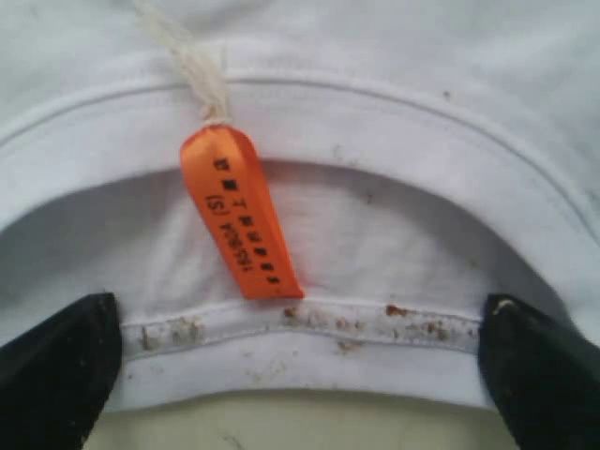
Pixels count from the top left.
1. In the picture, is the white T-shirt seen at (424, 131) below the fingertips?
no
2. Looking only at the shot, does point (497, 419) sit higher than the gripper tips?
no
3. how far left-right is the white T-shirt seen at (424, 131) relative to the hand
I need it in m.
0.027 to the right
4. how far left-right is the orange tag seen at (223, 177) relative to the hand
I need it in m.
0.017 to the left
